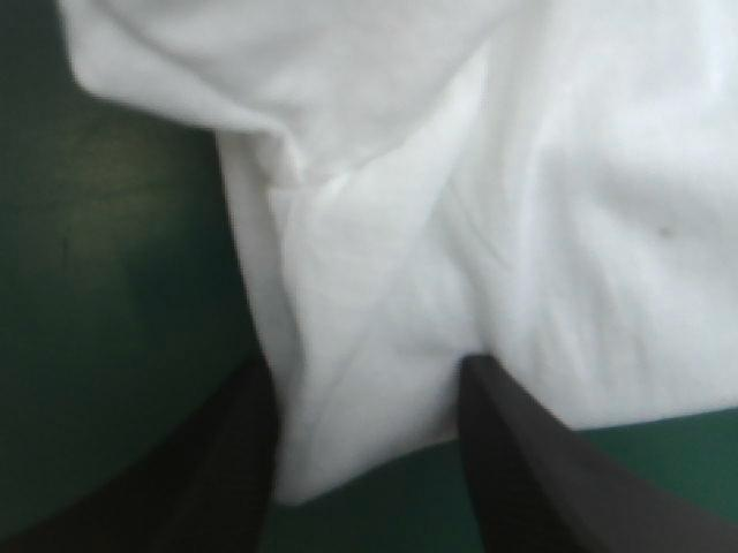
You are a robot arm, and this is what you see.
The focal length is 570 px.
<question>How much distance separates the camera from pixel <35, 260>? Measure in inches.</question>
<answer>Its depth is about 4.1 inches.</answer>
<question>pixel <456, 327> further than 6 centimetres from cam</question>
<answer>Yep</answer>
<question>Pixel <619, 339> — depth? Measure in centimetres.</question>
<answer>About 11.3 centimetres from the camera.</answer>
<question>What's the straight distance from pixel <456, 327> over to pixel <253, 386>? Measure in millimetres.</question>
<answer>About 39 millimetres apart.</answer>
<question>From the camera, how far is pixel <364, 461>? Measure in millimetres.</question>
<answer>114 millimetres, roughly.</answer>
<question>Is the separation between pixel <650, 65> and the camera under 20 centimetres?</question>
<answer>Yep</answer>
